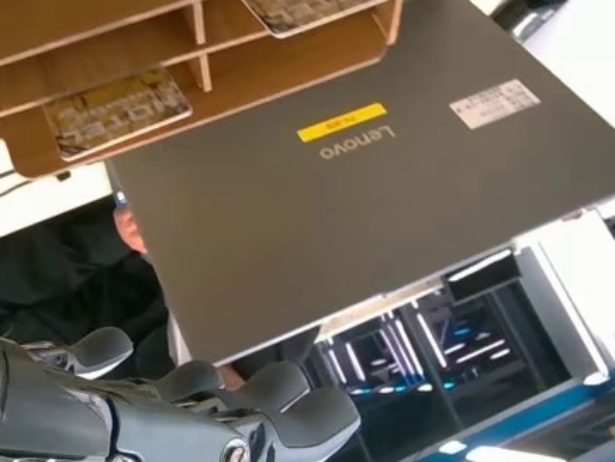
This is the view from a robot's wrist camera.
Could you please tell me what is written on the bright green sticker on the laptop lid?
The bright sticker on the lid is actually yellow rather than green, and its small text is too blurry to read.
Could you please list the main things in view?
In view are a laptop, a wooden shelf unit with patterned flat pieces, a dark robotic hand, part of a person in dark clothing, and bright strip lights.
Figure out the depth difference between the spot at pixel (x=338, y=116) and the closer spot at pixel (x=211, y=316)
about 9.5 centimetres
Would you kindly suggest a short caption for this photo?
Robot hand near a laptop and wooden shelf
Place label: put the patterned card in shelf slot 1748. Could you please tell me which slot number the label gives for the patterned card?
The label gives shelf slot 1748 for the patterned card.
